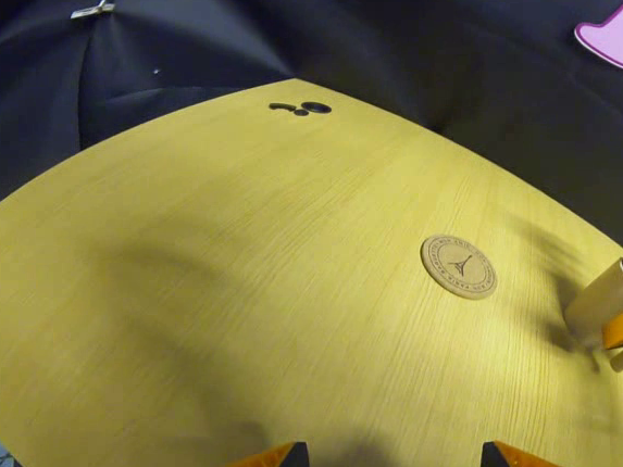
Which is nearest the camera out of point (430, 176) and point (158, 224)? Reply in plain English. point (158, 224)
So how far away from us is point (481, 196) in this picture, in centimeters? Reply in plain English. About 45.0 cm.
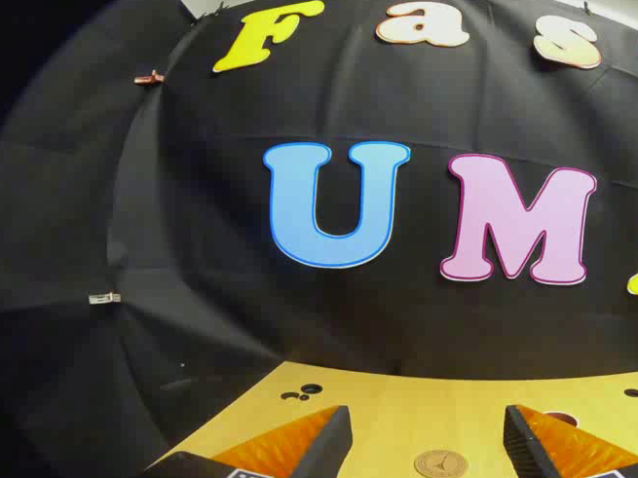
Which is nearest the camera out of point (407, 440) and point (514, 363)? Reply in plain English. point (407, 440)
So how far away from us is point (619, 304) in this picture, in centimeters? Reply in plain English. About 46.8 cm.
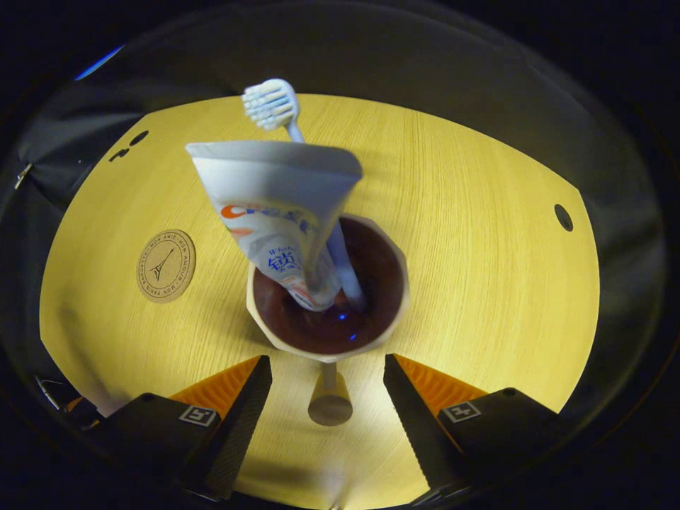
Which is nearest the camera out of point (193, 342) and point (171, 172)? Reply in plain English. point (193, 342)
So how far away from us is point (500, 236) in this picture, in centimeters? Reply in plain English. About 22.3 cm.
